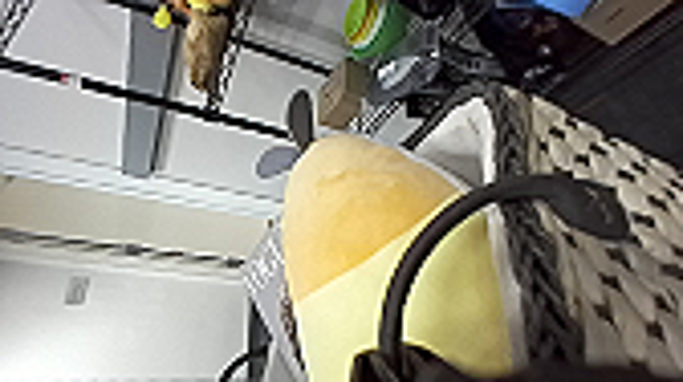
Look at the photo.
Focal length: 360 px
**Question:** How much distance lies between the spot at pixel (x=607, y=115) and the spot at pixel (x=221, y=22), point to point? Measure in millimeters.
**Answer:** 789 millimeters.

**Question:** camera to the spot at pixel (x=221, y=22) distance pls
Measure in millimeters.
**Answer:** 710 millimeters.

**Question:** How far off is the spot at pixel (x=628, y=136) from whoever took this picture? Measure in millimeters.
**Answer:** 655 millimeters.

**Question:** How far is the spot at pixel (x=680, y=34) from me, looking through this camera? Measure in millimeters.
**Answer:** 614 millimeters.

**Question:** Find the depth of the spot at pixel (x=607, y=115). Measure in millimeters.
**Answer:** 696 millimeters.

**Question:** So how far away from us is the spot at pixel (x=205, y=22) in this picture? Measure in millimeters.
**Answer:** 692 millimeters.

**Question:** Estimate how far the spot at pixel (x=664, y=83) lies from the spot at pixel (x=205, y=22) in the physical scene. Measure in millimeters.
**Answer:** 849 millimeters.

